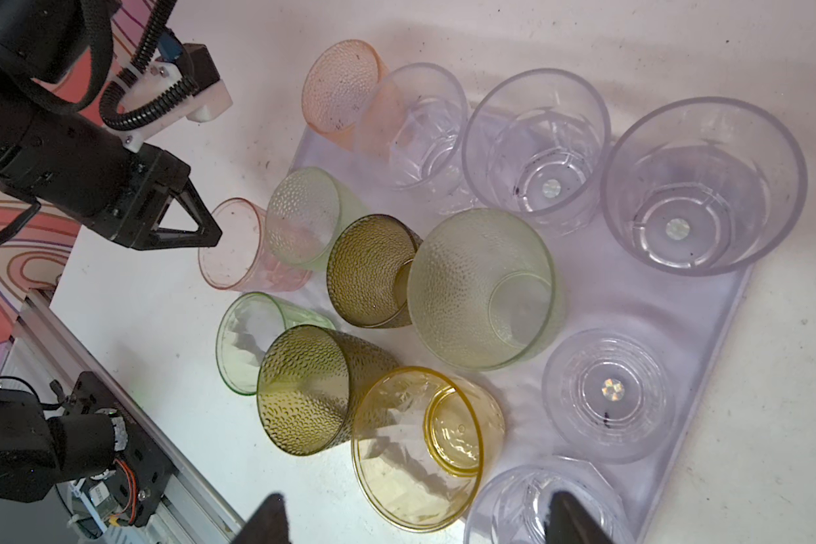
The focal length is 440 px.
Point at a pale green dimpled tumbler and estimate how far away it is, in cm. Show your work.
Pixel: (303, 213)
Endpoints: (277, 258), (336, 180)
Apparent size = √((336 − 277)² + (258 − 180)²) = 98 px
Real size ≈ 7.4 cm
Distance from the camera = focal length × real size ÷ apparent size = 440 × 7.4 ÷ 98 = 33.2 cm
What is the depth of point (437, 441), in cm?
25.6
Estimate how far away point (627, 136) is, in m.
0.227
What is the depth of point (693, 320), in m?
0.275
